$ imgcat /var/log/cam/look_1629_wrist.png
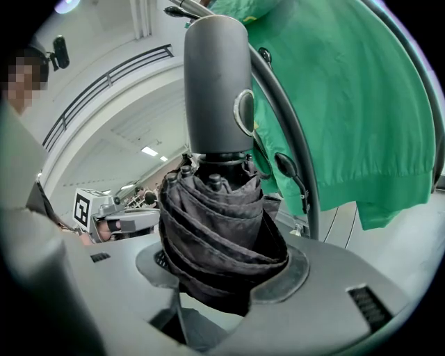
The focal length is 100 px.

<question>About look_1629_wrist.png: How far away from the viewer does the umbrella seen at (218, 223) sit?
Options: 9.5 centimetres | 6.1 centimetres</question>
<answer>6.1 centimetres</answer>
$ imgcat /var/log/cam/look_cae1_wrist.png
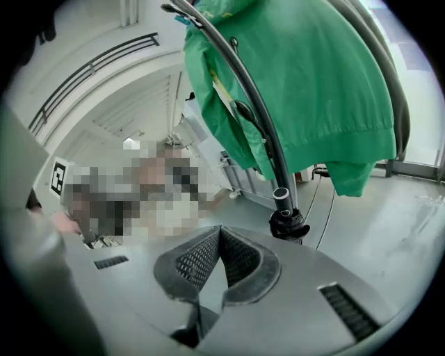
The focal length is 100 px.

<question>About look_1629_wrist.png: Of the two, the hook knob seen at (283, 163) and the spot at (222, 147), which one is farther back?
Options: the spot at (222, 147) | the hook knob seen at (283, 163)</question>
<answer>the hook knob seen at (283, 163)</answer>
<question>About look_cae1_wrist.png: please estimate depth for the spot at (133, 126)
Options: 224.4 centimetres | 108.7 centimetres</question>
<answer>224.4 centimetres</answer>
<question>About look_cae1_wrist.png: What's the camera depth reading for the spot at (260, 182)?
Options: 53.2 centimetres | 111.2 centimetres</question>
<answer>111.2 centimetres</answer>
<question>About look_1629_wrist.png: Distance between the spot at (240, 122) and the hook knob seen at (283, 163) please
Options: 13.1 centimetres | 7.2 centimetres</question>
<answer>7.2 centimetres</answer>
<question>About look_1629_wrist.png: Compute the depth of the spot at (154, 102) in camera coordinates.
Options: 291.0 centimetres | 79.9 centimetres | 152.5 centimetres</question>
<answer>152.5 centimetres</answer>
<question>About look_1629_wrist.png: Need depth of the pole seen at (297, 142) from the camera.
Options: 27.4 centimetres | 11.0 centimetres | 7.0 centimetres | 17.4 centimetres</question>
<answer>11.0 centimetres</answer>
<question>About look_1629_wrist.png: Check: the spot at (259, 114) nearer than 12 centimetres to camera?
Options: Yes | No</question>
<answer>No</answer>
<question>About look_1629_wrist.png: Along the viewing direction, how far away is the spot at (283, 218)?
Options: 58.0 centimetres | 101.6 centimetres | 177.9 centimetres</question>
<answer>101.6 centimetres</answer>
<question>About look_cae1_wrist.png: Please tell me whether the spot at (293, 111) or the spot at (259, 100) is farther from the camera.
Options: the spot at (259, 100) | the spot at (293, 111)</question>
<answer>the spot at (293, 111)</answer>
